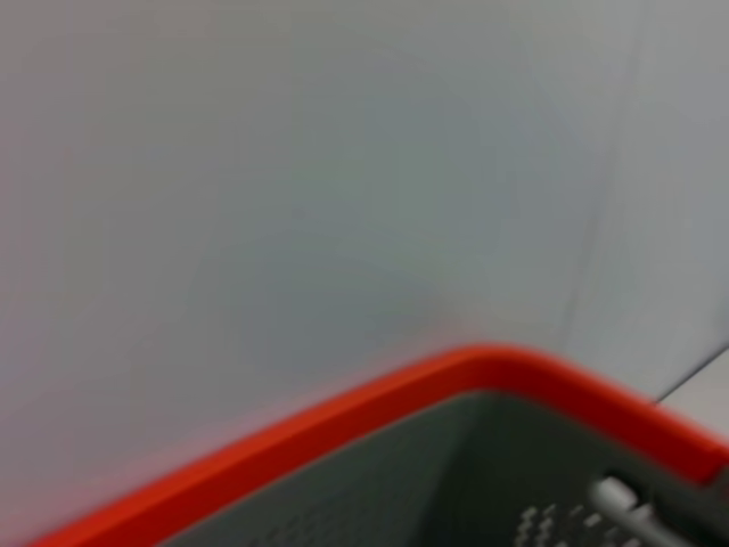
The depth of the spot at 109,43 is 17.1 centimetres.
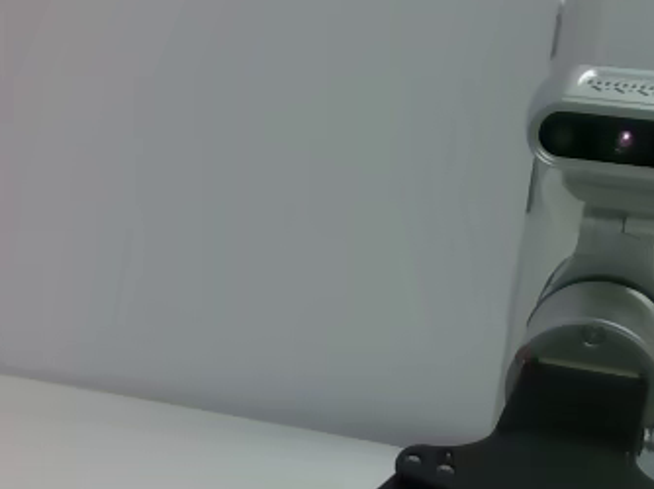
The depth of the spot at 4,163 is 89.6 centimetres.
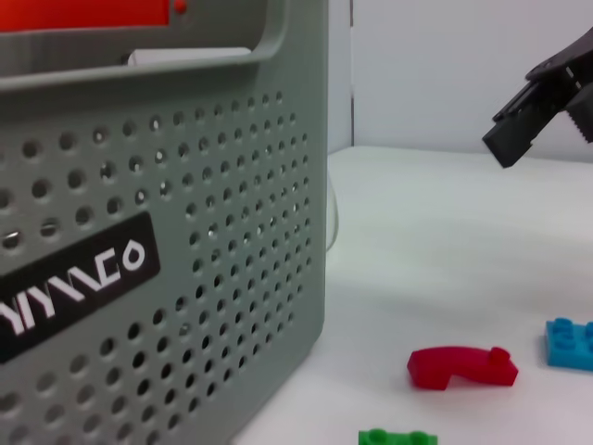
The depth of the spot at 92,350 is 16.2 centimetres.
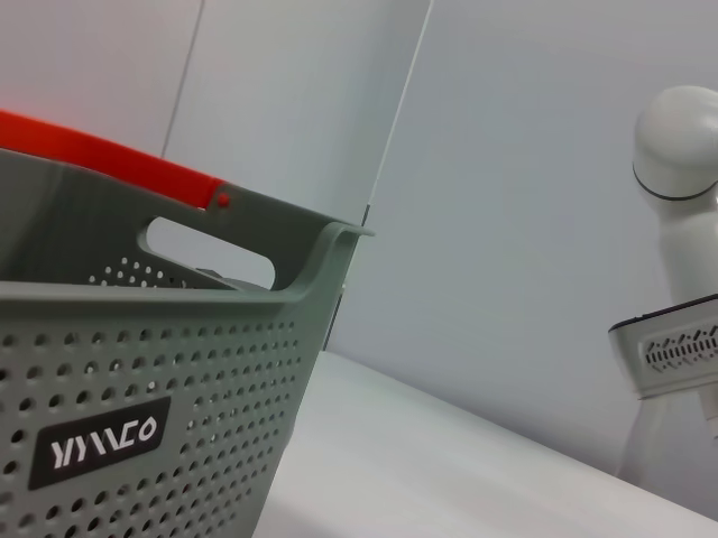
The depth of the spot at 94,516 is 24.5 centimetres.
